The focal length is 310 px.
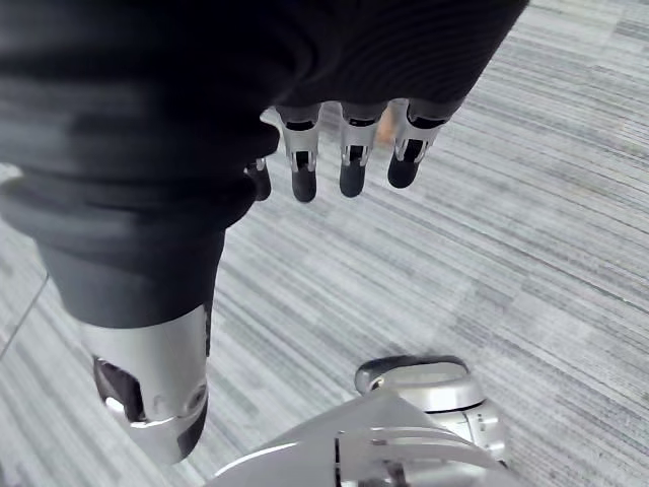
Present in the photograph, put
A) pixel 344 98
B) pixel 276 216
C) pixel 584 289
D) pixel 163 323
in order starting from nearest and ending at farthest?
pixel 344 98 → pixel 163 323 → pixel 584 289 → pixel 276 216

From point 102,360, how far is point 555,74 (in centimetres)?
82.3

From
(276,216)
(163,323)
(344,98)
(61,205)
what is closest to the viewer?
(61,205)

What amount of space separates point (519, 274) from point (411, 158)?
52.5cm

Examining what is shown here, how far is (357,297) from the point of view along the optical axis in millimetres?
604

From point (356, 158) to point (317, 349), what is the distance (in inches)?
18.39

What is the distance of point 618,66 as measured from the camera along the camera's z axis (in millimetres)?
564

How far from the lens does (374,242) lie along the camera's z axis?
2.038 feet

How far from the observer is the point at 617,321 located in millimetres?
492

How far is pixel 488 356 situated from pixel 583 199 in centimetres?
33.4

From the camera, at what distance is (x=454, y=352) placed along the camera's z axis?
53.9cm

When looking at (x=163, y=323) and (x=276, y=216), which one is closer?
(x=163, y=323)

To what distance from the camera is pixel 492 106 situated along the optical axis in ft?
2.003

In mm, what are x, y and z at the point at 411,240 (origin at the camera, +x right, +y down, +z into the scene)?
(188, -28, 603)

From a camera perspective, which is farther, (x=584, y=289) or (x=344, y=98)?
(x=584, y=289)

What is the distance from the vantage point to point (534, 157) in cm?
58.0

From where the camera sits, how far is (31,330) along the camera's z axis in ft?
2.566

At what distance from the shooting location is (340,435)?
0.667 ft

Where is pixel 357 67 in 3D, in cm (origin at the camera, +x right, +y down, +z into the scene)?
(1.0, -4.4, 7.1)

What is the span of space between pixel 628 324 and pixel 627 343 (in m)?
0.031

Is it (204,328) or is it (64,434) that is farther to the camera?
(64,434)

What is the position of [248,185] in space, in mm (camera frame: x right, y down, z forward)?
(-15, -16, 69)
